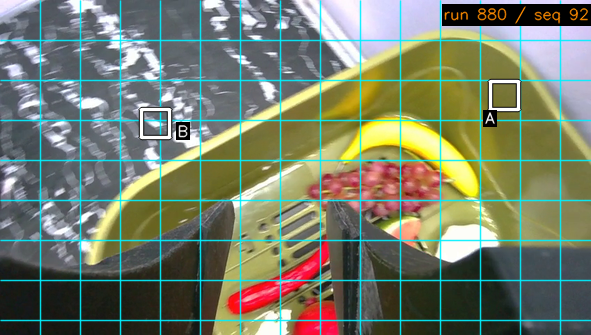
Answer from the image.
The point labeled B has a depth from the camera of 399 millimetres.
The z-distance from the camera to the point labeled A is 267 millimetres.
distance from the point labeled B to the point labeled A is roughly 395 millimetres
